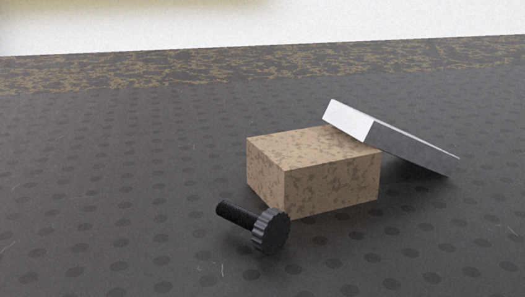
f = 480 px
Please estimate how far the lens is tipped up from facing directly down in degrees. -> Around 67°.
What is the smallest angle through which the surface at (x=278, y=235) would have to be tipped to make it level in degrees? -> Around 90°.
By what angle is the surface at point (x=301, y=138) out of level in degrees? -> Around 0°.
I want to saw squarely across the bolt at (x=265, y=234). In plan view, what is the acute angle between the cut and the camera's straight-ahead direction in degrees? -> Around 42°.
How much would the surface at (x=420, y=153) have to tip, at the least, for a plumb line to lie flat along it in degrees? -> Around 0°.
